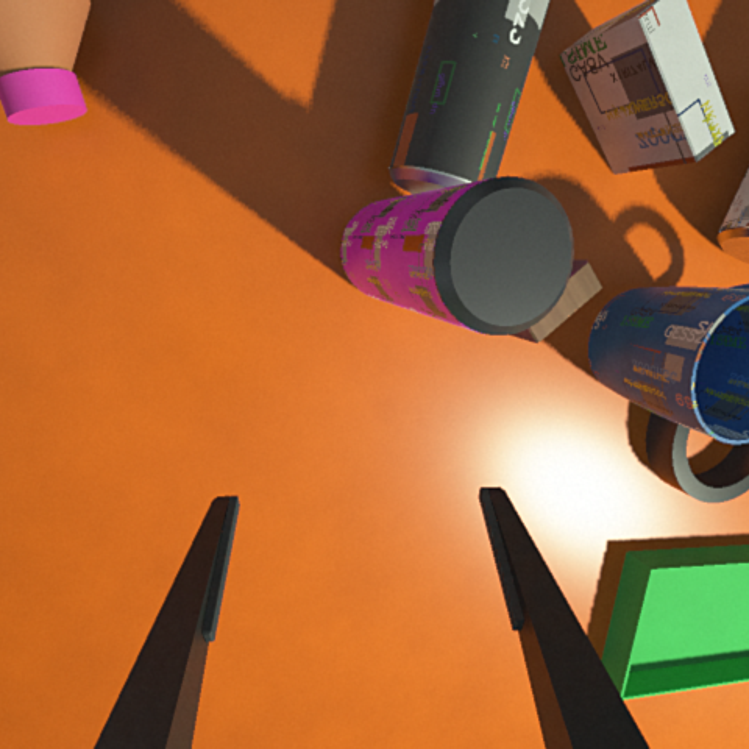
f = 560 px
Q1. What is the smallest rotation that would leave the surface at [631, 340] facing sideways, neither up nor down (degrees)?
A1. 4°

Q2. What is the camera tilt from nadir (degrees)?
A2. 22°

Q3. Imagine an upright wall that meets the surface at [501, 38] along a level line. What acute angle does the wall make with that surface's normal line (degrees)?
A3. 2°

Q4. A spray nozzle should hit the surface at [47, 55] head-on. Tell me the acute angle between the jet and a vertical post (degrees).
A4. 47°

